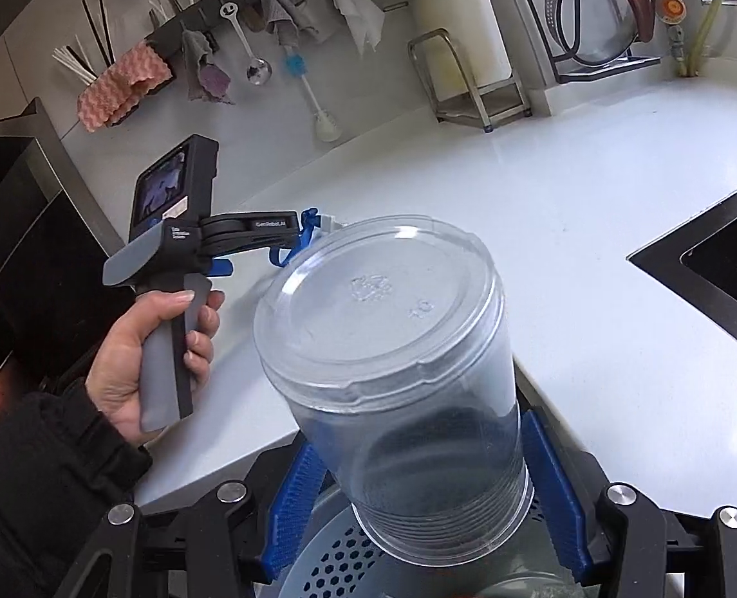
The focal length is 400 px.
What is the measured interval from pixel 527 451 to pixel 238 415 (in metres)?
0.219

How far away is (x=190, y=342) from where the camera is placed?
0.262 m

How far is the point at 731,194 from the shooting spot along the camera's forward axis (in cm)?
19.0

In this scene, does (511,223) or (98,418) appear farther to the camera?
(511,223)

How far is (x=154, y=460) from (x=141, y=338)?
113 mm

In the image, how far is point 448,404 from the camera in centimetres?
7.9

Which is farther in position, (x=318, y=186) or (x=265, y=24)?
(x=318, y=186)

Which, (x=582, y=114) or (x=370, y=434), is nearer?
(x=370, y=434)

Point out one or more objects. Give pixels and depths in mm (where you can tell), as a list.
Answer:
- clear plastic cup (400, 381)
- wall (268, 120): 665 mm

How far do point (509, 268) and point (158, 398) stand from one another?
25.0 centimetres

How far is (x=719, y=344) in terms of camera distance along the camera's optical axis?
0.126m

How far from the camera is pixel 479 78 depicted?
1.496 ft

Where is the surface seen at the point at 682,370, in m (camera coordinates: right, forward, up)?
(0.135, 0.130, -0.030)

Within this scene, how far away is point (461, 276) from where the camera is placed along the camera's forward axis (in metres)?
0.084

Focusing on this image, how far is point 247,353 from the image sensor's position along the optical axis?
12.94 inches

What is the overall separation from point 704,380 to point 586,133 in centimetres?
35.5

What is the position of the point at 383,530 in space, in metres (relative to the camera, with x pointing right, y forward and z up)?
(0.003, 0.123, -0.082)

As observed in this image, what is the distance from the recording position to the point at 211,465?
23.8cm
